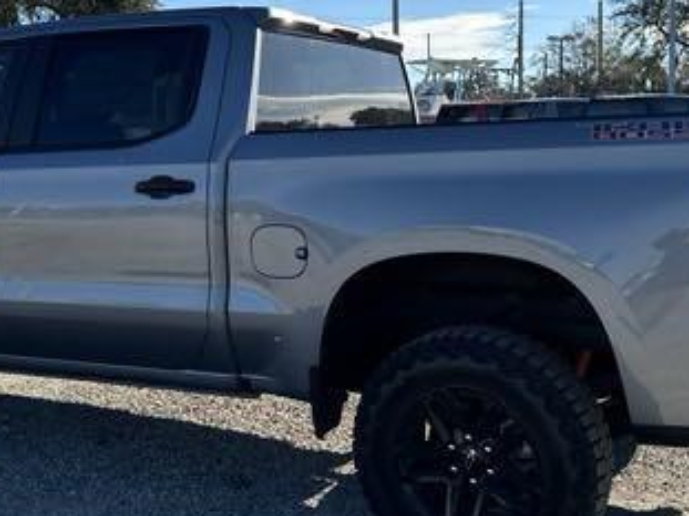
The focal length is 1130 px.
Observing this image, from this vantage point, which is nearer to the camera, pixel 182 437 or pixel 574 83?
pixel 182 437

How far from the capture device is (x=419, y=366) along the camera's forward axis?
3.81 meters

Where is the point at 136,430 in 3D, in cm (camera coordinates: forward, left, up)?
(562, 103, -85)

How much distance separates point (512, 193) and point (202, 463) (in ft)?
7.21

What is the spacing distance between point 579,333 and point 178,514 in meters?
1.74

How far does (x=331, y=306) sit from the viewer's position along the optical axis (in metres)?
4.05

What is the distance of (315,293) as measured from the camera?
13.2ft

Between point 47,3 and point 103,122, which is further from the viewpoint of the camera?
point 47,3

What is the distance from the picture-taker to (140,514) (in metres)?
4.51

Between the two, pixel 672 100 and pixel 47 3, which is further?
pixel 47 3

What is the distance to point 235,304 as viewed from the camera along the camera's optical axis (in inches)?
165

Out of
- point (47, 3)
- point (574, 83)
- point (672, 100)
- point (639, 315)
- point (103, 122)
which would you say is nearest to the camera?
point (639, 315)

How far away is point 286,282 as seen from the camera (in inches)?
161

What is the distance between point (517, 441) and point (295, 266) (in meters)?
0.97

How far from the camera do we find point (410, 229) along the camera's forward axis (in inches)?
150

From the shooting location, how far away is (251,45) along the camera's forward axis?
4.36 metres

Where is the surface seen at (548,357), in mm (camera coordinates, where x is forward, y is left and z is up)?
(3724, -655, -318)

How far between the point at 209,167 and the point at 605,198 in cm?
146

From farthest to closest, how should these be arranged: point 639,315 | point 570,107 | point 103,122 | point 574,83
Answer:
point 574,83 > point 570,107 > point 103,122 > point 639,315

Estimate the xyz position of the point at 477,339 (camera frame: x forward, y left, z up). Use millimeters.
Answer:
(3782, -435, -267)

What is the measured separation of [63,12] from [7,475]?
25253 mm

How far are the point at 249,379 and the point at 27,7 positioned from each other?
83.6 feet

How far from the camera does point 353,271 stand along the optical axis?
395 cm
